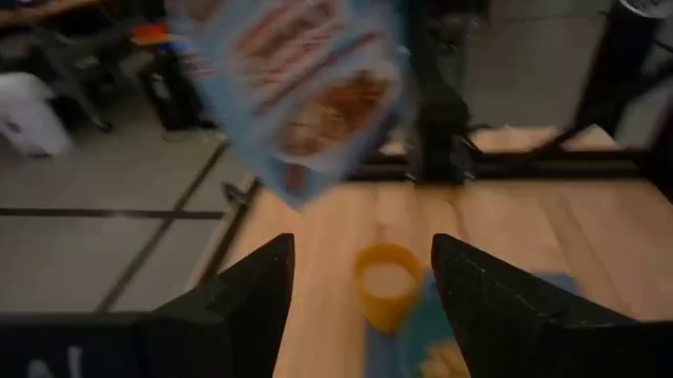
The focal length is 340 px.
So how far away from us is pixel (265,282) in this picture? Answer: About 7.4 centimetres
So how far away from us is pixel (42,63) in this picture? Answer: About 306.7 centimetres
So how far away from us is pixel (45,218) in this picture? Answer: About 224.8 centimetres
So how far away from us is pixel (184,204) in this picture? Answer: About 218.0 centimetres
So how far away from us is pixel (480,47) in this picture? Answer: About 360.7 centimetres
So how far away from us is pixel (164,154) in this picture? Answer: About 273.2 centimetres
